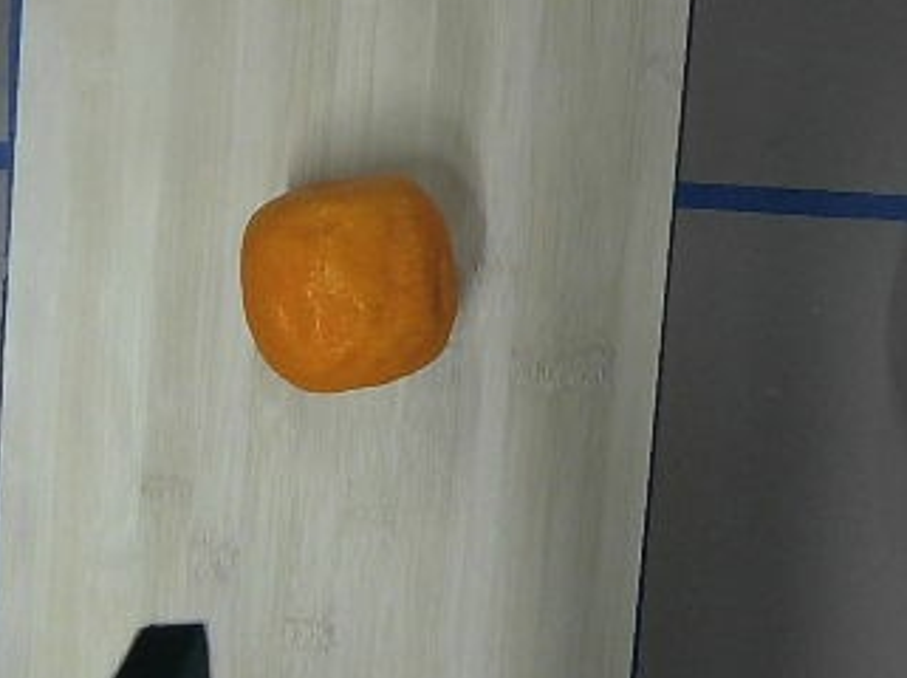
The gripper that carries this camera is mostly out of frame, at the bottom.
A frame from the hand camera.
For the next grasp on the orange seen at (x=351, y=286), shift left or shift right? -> left
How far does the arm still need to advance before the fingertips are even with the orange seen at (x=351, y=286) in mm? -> 257
